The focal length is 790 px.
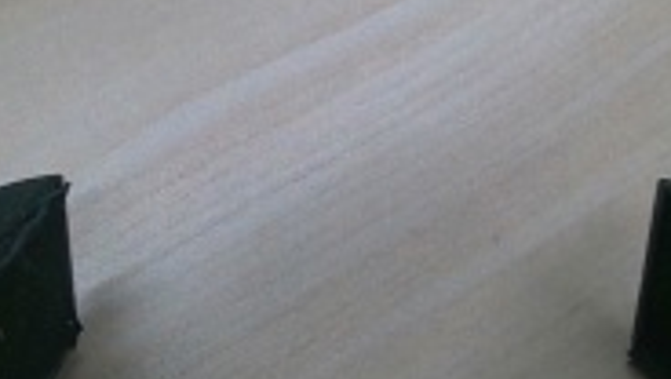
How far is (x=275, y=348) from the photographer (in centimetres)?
10.3

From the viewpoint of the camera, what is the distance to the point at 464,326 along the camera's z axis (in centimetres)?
10.6

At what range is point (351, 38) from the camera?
0.417 feet

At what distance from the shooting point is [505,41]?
0.128 metres

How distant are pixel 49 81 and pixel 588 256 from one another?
0.276ft

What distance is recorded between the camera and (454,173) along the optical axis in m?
0.117

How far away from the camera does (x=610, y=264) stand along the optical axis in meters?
0.111

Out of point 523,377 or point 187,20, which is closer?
point 523,377

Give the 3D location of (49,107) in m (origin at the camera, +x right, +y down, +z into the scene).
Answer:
(-0.044, -0.012, 0.118)

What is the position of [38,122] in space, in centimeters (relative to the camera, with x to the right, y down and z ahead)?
(-4.5, -1.0, 11.7)

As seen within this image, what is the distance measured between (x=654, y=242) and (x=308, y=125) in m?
0.052

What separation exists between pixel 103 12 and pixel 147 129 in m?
0.024

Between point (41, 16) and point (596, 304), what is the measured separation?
0.095 meters

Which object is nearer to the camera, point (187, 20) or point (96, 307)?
point (96, 307)

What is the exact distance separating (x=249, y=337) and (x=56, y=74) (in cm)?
5.2

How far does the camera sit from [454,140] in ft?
0.392

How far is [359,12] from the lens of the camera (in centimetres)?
13.0

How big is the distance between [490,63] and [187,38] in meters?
0.048

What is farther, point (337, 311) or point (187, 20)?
point (187, 20)

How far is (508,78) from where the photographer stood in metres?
0.125

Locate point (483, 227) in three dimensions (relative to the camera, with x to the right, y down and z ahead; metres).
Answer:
(0.021, 0.005, 0.113)
